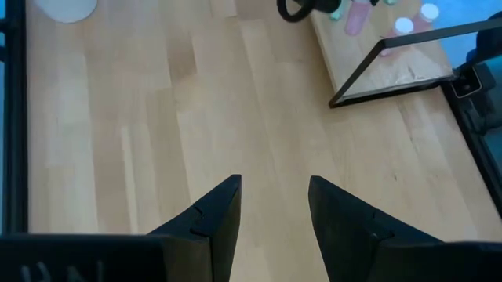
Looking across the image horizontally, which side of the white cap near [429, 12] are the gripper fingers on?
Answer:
left
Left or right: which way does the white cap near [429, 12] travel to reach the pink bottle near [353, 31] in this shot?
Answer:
left
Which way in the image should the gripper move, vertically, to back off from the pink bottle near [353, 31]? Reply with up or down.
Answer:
down
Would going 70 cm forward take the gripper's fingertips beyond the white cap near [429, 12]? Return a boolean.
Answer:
true
